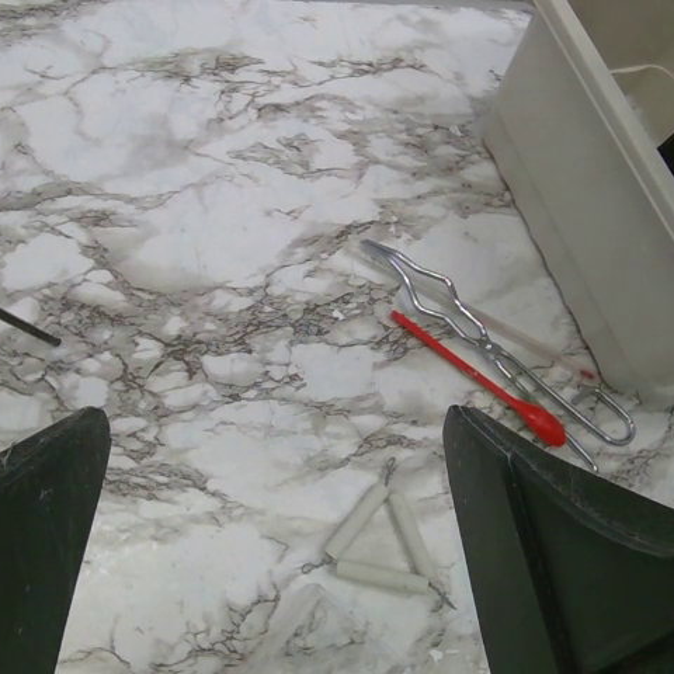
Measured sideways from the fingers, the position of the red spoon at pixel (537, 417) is 0.163 meters right.
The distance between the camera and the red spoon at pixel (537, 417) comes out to 0.411 meters.
